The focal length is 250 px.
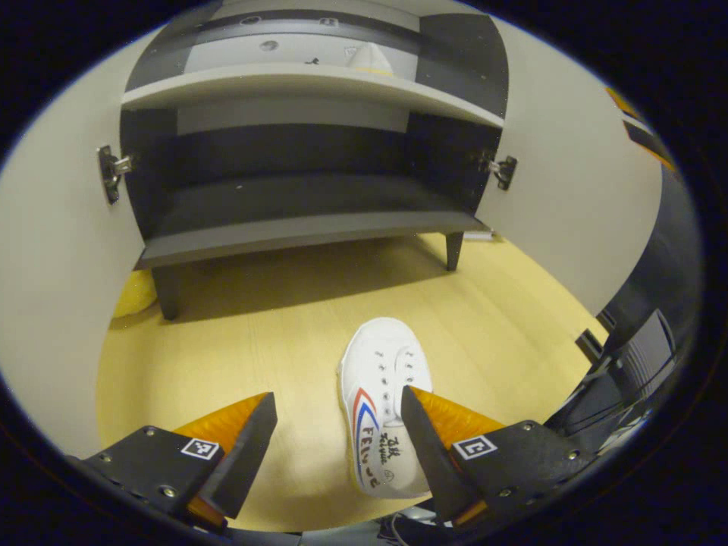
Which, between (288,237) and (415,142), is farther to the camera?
(415,142)

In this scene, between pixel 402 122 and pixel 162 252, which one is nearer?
pixel 162 252

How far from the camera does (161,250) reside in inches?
6.94

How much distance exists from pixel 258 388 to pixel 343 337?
0.412ft

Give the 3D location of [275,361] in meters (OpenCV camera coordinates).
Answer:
(-0.097, 0.115, 0.245)

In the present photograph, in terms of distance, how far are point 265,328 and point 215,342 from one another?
2.67 inches

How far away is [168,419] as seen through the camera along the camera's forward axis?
0.468 ft

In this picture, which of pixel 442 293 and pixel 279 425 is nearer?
pixel 279 425

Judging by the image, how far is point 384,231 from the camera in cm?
27.1

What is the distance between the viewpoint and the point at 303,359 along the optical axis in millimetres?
254

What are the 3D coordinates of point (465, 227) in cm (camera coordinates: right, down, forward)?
(15.0, -7.4, 32.8)

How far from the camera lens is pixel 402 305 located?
0.352 metres

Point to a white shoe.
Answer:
(381, 401)

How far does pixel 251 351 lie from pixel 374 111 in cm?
50.1

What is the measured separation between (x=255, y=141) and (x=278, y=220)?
22.5 centimetres

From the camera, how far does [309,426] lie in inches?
7.54

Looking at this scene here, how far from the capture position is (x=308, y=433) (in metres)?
0.185

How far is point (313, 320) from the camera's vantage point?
0.302 meters
